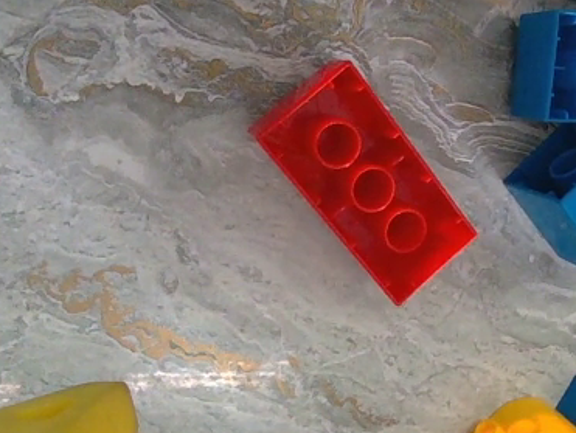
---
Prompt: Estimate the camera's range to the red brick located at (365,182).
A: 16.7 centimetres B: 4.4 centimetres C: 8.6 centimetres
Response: A: 16.7 centimetres

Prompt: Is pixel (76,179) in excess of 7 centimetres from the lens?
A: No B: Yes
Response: B: Yes

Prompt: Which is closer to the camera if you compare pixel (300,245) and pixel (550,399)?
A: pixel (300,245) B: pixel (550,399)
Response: A: pixel (300,245)

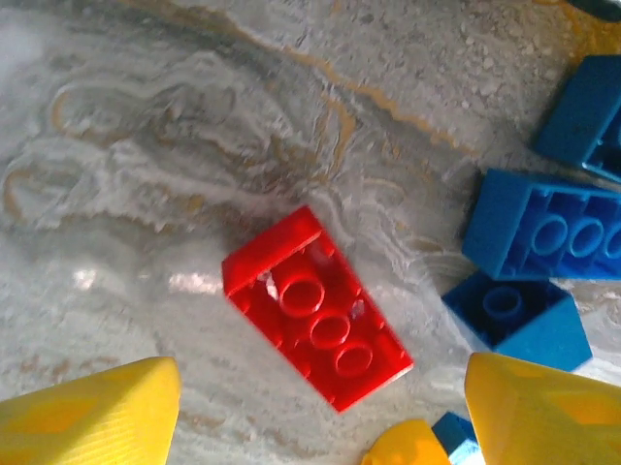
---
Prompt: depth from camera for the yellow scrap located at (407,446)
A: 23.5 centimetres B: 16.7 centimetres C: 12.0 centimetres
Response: B: 16.7 centimetres

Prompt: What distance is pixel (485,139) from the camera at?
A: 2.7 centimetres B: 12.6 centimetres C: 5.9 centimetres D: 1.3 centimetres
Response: B: 12.6 centimetres

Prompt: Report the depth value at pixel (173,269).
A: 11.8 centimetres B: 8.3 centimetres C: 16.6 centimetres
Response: A: 11.8 centimetres

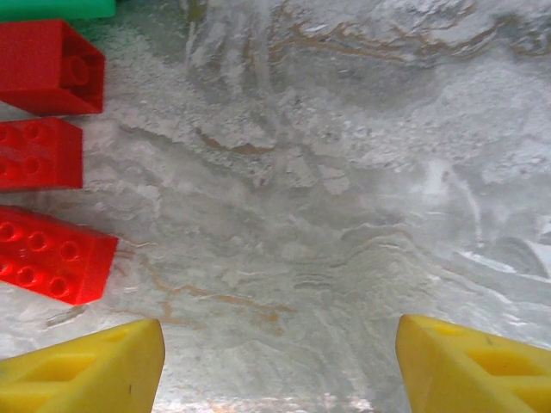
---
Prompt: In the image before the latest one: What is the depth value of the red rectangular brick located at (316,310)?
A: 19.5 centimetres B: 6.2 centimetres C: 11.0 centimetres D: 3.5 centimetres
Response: C: 11.0 centimetres

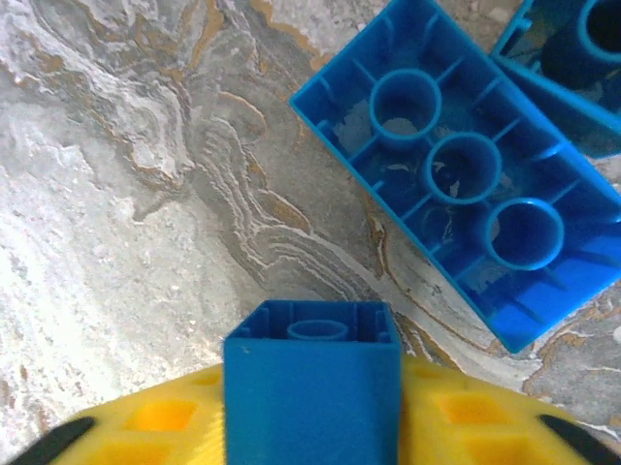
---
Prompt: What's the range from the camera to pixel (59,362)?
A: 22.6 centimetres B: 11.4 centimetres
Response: B: 11.4 centimetres

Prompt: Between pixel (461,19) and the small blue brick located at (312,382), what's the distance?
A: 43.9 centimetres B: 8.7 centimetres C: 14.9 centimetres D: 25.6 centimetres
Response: B: 8.7 centimetres

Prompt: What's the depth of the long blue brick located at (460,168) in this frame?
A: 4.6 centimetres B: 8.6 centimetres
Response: B: 8.6 centimetres

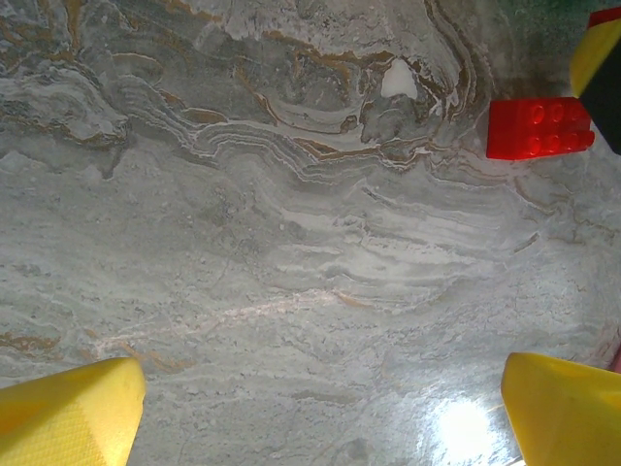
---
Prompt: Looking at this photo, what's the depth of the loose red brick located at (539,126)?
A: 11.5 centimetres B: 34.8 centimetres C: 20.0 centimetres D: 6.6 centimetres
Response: C: 20.0 centimetres

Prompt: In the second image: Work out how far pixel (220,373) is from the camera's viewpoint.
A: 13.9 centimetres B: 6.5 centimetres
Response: A: 13.9 centimetres

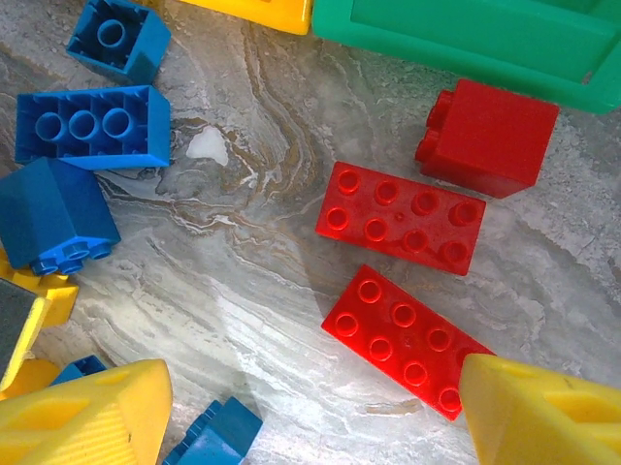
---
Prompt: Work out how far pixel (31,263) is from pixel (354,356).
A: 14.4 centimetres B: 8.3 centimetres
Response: A: 14.4 centimetres

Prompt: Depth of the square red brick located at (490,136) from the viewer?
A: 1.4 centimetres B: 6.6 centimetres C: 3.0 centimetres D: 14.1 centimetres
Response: D: 14.1 centimetres

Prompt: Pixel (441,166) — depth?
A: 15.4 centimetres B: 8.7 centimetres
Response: A: 15.4 centimetres

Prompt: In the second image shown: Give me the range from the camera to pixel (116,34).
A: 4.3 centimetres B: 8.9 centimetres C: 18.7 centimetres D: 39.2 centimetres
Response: B: 8.9 centimetres

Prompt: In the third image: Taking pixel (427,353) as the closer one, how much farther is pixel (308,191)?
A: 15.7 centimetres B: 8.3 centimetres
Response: B: 8.3 centimetres

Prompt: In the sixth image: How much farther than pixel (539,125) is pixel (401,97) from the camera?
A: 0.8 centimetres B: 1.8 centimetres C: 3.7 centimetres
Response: C: 3.7 centimetres

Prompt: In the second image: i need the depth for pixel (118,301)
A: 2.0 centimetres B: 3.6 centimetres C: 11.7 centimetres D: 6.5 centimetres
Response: C: 11.7 centimetres

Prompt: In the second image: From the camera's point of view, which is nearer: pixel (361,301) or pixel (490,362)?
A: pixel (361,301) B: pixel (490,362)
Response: B: pixel (490,362)

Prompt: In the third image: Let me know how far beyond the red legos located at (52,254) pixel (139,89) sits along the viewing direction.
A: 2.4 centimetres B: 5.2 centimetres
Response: A: 2.4 centimetres

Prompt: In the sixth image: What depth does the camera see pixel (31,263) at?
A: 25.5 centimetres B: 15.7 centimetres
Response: B: 15.7 centimetres

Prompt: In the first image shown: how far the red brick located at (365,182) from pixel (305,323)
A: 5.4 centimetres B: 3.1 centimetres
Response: A: 5.4 centimetres

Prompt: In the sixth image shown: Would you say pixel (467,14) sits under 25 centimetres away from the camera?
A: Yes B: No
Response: A: Yes

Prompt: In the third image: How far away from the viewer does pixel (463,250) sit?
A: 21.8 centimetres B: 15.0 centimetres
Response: B: 15.0 centimetres

